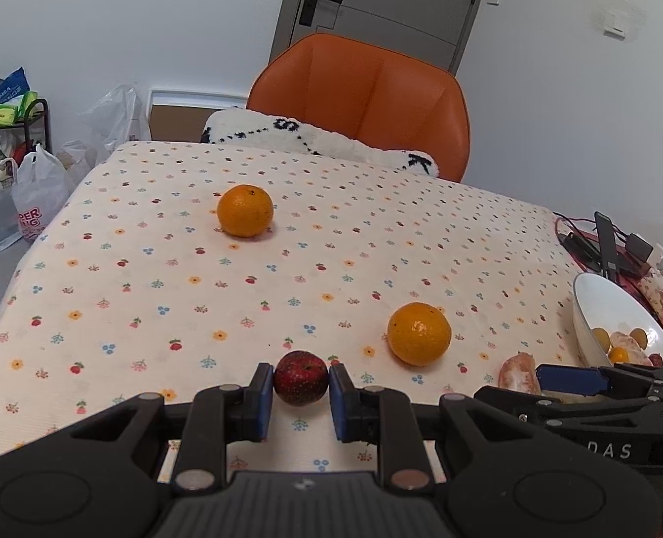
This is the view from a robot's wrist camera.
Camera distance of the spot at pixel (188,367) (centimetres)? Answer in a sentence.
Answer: The spot at pixel (188,367) lies at roughly 17cm from the camera.
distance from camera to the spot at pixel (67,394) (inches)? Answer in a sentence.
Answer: Relative to the camera, the spot at pixel (67,394) sits at a depth of 5in.
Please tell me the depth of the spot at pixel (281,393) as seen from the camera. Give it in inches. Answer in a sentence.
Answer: The spot at pixel (281,393) appears at a camera distance of 6in.
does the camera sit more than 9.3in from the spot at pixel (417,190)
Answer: yes
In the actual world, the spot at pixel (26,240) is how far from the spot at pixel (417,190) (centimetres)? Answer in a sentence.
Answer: distance from the spot at pixel (26,240) to the spot at pixel (417,190) is roughly 145cm
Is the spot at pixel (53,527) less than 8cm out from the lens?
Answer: yes
